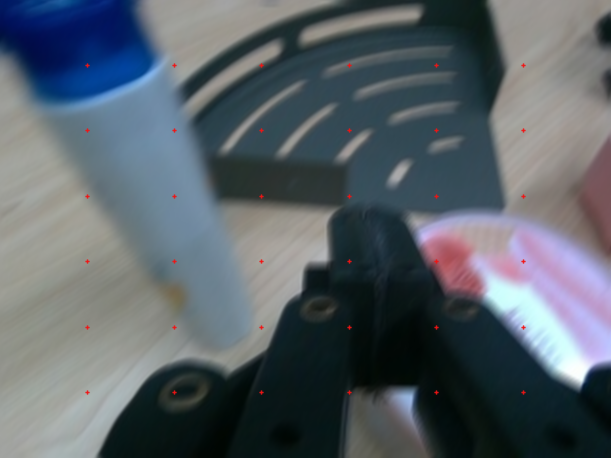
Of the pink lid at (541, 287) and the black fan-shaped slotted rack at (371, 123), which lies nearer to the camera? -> The pink lid.
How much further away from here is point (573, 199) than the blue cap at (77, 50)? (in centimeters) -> Approx. 16.6 cm.
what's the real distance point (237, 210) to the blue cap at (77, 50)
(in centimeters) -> Approx. 17.7 cm.
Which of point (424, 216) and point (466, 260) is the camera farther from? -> Point (424, 216).
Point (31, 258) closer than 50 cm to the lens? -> Yes.
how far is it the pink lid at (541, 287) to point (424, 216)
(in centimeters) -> Approx. 11.1 cm.
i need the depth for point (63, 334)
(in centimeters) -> Approx. 22.2 cm.
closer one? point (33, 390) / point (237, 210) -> Point (33, 390).
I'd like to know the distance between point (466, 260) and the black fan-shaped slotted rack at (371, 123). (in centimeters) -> Approx. 17.8 cm.
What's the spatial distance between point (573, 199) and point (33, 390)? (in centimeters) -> Approx. 32.3 cm.
